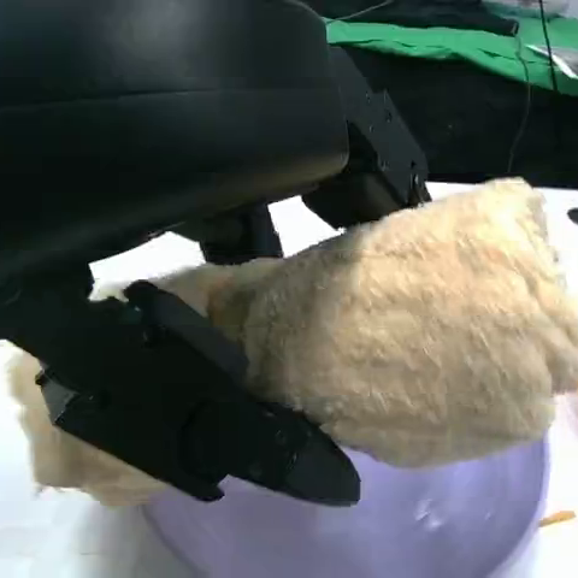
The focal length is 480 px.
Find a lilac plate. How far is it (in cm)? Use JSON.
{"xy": [461, 520], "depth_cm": 20.5}
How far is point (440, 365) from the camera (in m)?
0.100
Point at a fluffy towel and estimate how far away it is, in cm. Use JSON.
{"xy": [396, 372], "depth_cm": 10.1}
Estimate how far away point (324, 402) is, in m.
0.102
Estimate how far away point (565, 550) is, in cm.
20.5
